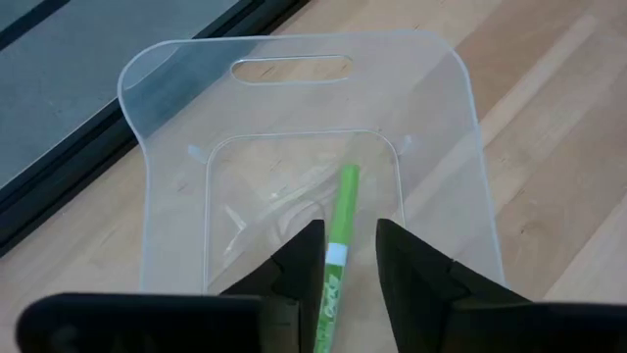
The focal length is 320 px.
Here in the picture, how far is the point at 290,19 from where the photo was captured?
0.232m

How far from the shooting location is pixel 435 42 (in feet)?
0.747

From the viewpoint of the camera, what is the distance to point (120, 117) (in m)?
0.203

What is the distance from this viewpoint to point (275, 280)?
64mm

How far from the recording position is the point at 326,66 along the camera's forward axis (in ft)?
0.731

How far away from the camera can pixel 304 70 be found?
22.2 centimetres

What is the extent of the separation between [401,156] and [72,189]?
206 mm

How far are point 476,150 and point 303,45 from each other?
13.9 cm

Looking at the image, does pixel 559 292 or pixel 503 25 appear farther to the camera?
pixel 503 25

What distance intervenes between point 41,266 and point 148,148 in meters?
0.092

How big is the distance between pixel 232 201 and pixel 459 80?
0.573 feet

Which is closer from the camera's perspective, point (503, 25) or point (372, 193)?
point (372, 193)

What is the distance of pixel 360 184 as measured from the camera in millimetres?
200

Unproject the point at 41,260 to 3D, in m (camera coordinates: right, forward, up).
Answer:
(-0.164, 0.187, -0.048)

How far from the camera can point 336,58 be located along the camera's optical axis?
0.224m

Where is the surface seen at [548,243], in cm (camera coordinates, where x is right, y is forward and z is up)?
(14.2, 19.2, -3.9)

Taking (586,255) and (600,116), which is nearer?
(586,255)

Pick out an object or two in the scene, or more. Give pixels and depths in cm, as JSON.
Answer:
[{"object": "green marker", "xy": [341, 230], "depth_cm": 17.0}]
